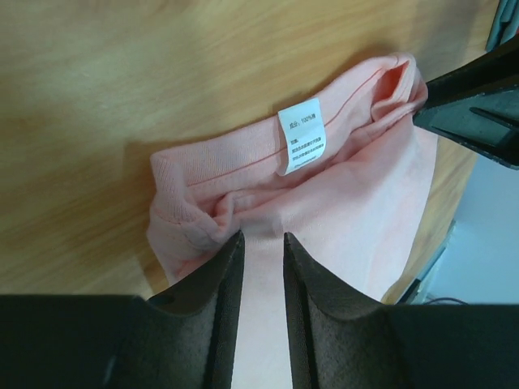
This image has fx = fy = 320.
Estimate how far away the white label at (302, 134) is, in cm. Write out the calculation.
Actual size: about 3.1 cm
Endpoints: (300, 104), (305, 165)
Size in the image = sqrt((305 - 300)^2 + (165 - 104)^2) = 61 px
Distance from the camera = focal length * actual size / size in the image = 320 * 3.1 / 61 = 16.3 cm
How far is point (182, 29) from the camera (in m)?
0.097
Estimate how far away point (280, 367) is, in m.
0.224
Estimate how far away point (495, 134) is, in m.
0.217
